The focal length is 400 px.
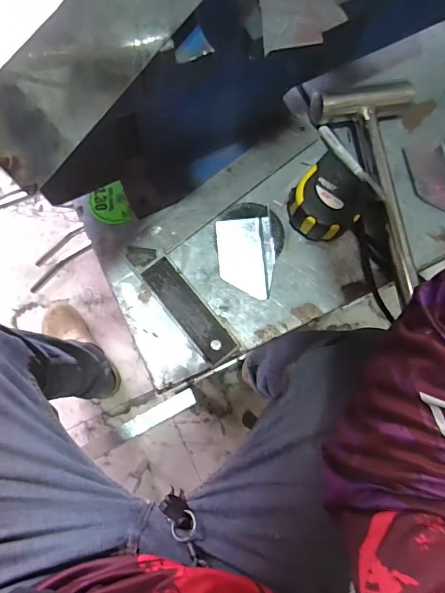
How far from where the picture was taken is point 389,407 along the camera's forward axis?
0.946 feet

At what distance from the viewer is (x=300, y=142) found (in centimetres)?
53.3

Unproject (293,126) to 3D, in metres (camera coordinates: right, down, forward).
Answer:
(0.091, -0.222, 0.537)

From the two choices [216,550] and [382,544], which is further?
[216,550]

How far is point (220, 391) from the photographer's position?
0.974 metres

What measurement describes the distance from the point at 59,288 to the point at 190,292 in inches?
26.01

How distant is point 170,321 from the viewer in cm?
46.9

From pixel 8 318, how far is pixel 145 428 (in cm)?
45.4

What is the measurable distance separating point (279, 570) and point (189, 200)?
16.56 inches

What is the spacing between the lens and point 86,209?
495mm

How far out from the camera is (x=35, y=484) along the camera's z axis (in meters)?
0.436

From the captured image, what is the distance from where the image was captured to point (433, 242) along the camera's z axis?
533 millimetres

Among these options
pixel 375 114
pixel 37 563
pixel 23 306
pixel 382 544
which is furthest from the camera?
pixel 23 306

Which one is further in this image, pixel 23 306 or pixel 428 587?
pixel 23 306

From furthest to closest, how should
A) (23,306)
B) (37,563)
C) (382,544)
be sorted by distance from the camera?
(23,306), (37,563), (382,544)

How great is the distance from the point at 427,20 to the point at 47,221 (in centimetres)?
91.0

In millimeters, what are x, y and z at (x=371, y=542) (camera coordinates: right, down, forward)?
(103, 171, 278)

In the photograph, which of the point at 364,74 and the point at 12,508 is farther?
the point at 364,74

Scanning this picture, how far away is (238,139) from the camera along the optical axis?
52.0 centimetres

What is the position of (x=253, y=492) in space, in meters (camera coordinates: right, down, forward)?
(0.032, 0.207, 0.413)

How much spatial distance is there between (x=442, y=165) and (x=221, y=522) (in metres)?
0.516

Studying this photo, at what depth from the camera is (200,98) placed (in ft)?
1.300

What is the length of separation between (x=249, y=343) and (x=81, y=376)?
437mm
